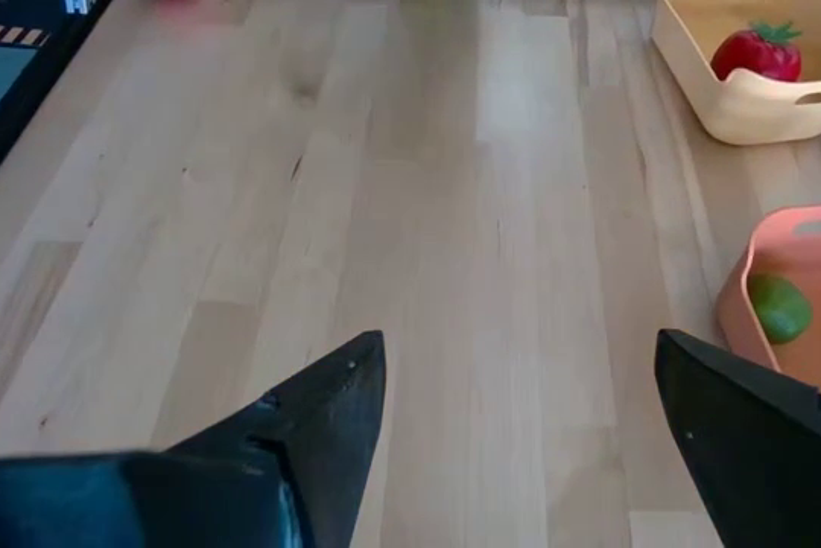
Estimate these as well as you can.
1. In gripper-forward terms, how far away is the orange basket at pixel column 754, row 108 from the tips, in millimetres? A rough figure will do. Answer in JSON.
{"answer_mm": 316}
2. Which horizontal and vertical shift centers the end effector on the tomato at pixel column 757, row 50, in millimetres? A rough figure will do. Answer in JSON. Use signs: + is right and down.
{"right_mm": 226, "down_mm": -85}
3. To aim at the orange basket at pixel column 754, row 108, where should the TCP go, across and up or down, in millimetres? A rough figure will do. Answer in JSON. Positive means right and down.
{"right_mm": 215, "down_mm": -41}
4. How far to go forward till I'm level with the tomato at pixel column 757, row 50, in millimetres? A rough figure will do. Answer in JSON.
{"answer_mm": 350}
